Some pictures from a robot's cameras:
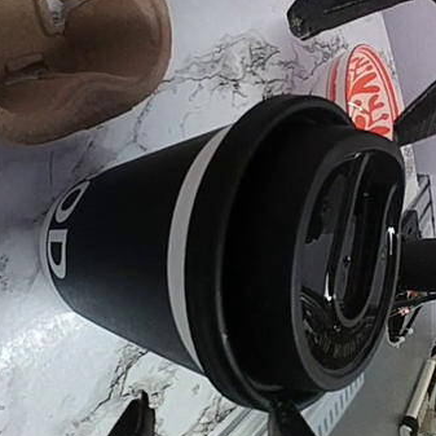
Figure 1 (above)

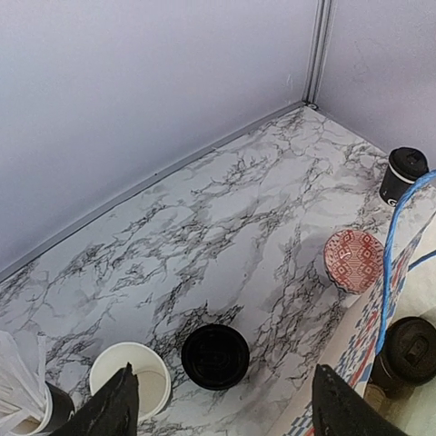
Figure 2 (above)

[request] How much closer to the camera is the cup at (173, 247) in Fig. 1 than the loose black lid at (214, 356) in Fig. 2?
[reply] 29 cm
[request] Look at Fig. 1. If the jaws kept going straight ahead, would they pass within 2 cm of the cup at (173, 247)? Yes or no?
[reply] no
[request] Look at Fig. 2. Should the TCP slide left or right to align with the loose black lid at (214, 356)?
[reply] left
